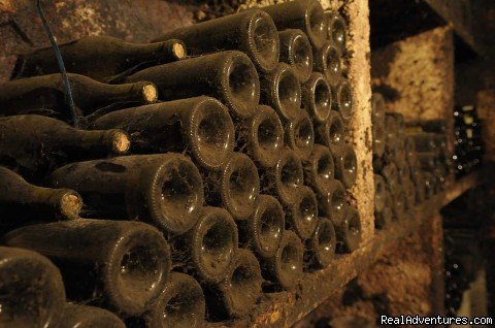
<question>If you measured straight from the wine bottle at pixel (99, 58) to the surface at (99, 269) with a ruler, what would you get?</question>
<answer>14.5 in</answer>
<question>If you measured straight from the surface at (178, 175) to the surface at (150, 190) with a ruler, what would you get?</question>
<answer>1.8 in</answer>
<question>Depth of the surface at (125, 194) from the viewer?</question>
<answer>27.9 in</answer>
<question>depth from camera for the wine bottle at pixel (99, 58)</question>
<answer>36.2 in</answer>
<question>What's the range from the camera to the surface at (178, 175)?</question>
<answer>28.8 in</answer>
